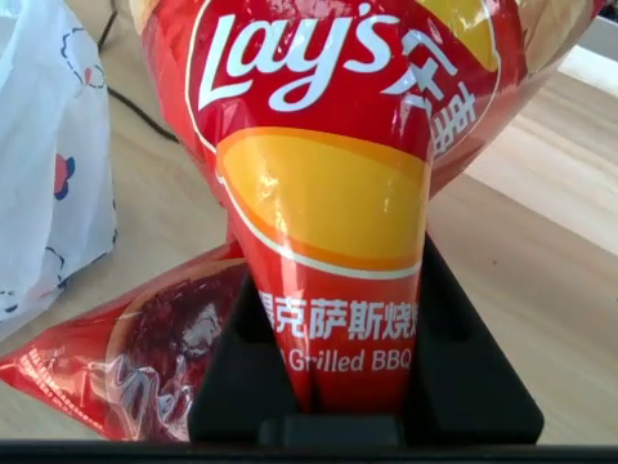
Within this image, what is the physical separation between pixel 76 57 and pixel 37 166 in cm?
8.0

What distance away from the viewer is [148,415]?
0.09 meters

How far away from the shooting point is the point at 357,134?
0.204 feet

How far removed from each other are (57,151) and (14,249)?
6.1cm

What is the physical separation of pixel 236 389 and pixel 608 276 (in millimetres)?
427

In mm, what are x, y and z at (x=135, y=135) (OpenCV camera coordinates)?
(-158, -88, 383)

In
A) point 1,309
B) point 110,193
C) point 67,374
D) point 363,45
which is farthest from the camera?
point 110,193

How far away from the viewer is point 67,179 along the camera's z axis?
0.778 feet

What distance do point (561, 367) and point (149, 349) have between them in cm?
31.2

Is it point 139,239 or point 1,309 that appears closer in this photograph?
point 1,309

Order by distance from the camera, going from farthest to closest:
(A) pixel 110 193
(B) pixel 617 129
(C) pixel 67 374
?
(B) pixel 617 129 > (A) pixel 110 193 > (C) pixel 67 374

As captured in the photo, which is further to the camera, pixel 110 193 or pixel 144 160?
pixel 144 160

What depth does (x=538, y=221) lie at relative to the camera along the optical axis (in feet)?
1.38

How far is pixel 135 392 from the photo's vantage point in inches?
3.39

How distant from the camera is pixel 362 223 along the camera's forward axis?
63 mm

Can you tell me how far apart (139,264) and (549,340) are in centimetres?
30.5

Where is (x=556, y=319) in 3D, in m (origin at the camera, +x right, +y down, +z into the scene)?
(0.198, 0.069, 0.333)

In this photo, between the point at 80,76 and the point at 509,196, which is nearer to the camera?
the point at 80,76

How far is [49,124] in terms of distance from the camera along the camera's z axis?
216 mm

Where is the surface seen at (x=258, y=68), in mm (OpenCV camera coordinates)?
(-8, -26, 67)

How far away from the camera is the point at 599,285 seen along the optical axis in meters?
0.37

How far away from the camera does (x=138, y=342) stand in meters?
0.09
